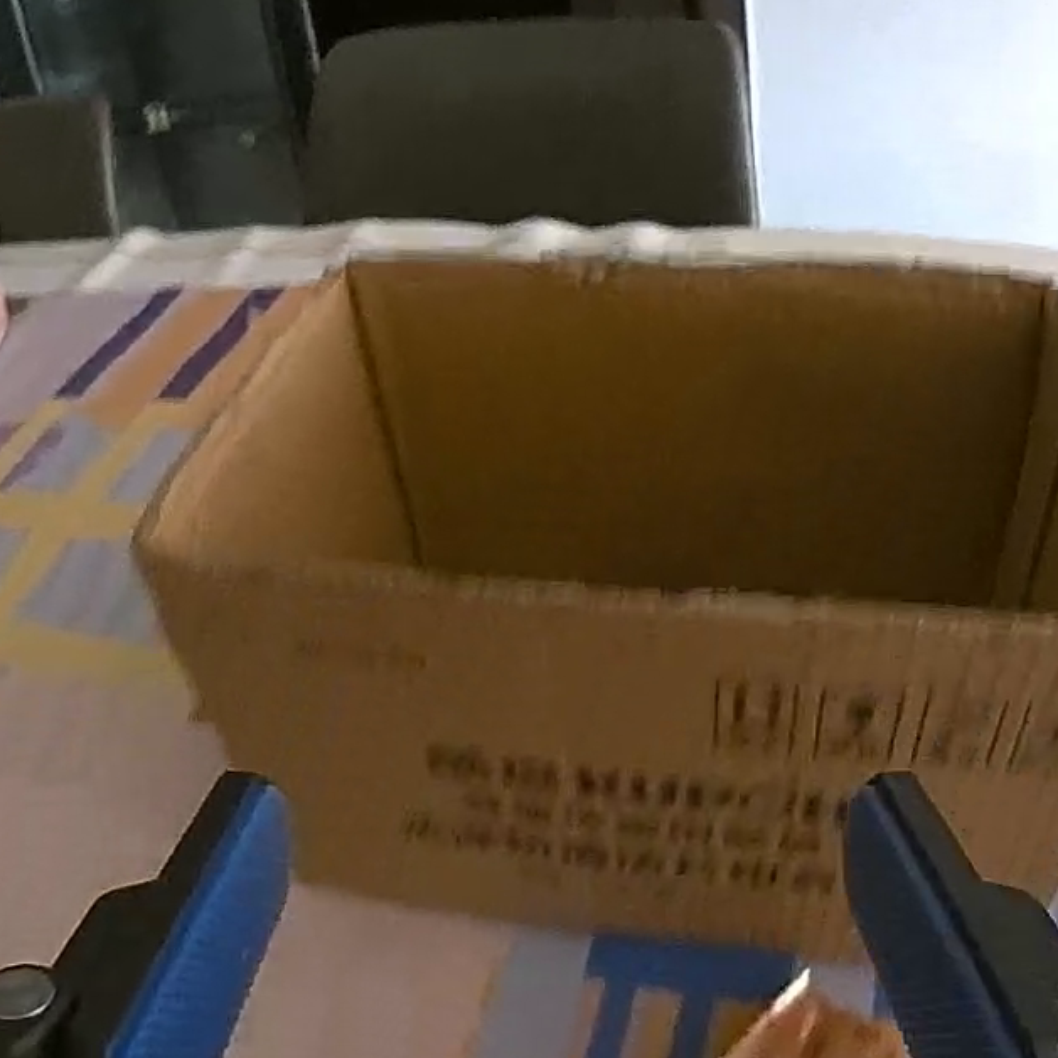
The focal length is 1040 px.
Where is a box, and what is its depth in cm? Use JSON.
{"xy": [612, 620], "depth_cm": 19.7}
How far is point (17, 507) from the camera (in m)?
0.507
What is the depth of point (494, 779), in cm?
24.5
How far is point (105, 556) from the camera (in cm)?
46.6
